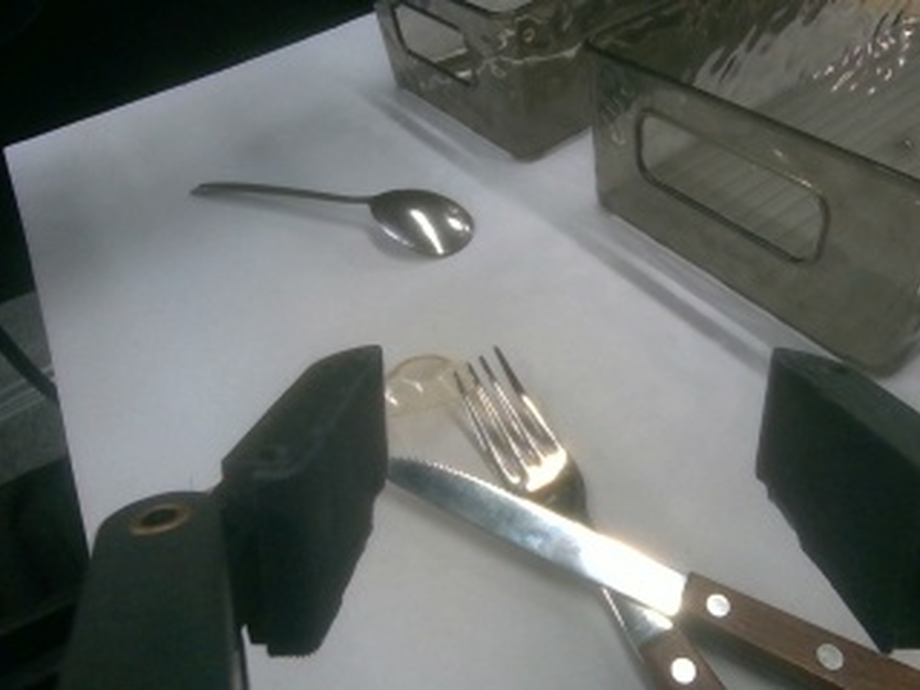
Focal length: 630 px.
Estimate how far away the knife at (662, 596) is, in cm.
16.4
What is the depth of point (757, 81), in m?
0.32
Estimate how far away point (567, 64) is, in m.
0.31
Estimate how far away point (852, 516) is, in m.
0.08
